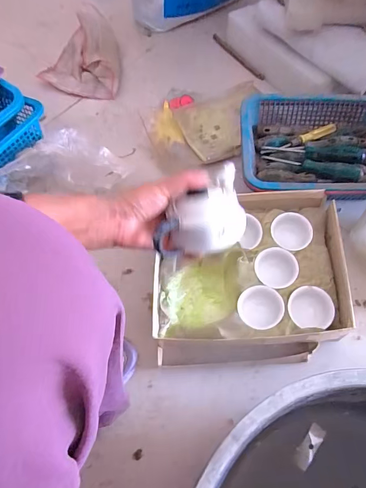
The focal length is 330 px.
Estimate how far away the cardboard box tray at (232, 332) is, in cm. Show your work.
Endpoints: (153, 278), (349, 278)
True span ≈ 29.6 cm
Span in pixels = 349 − 153 = 196 px
Distance from the camera = focal length × true span / span in pixels = 330 × 29.6 / 196 = 49.8 cm
